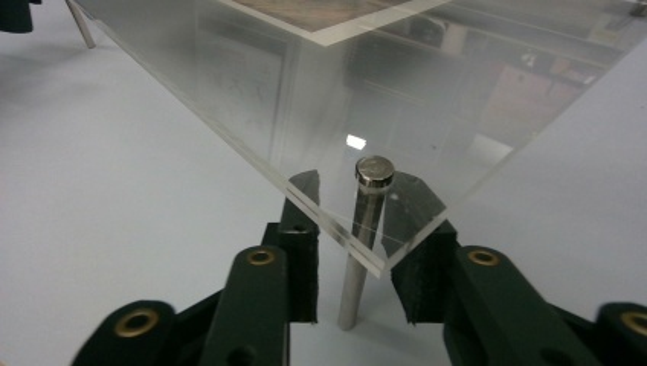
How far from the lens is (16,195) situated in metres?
0.191

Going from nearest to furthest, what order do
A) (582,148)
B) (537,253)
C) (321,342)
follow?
(321,342) < (537,253) < (582,148)

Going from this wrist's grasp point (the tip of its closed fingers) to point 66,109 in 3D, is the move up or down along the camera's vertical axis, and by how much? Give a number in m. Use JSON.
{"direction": "up", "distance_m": 0.065}

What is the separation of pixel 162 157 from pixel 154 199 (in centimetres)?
3.5

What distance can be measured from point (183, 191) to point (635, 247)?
0.238 m

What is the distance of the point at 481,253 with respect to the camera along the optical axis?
2.95 inches

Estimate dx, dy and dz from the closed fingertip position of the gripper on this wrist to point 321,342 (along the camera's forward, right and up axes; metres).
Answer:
(0.021, -0.009, -0.056)

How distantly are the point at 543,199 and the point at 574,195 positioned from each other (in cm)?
1.8

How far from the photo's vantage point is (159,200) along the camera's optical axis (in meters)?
0.184

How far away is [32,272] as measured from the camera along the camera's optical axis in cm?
15.7

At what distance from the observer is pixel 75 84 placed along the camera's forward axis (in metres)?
0.275

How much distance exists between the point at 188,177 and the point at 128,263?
5.8cm

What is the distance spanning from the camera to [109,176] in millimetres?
198

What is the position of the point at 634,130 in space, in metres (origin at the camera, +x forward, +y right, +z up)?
(0.224, 0.212, 0.036)

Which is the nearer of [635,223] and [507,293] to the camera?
[507,293]

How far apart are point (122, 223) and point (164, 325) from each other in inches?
5.58

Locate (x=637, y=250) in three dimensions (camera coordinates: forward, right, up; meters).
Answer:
(0.163, 0.156, -0.033)

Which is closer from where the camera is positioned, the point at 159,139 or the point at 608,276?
the point at 608,276

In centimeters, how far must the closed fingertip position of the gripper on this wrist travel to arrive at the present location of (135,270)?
11.1

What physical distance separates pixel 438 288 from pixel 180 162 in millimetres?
175

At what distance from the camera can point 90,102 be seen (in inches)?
10.03

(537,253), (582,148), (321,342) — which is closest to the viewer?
(321,342)

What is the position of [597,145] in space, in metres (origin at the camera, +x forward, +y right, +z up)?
(0.215, 0.180, 0.025)

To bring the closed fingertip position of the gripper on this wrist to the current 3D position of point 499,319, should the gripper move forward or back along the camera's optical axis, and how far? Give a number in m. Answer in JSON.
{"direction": "back", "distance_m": 0.058}

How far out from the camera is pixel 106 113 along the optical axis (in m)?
0.243

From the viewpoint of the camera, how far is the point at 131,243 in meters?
0.165

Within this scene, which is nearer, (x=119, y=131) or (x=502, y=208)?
(x=502, y=208)
